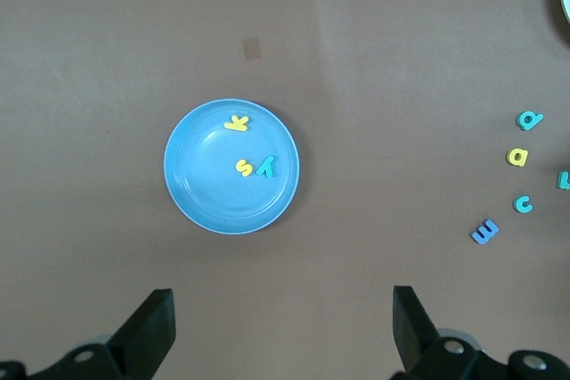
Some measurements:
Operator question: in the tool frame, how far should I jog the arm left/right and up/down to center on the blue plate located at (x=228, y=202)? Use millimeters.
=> 113 mm left and 45 mm down
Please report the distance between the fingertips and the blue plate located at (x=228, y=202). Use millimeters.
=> 413 mm
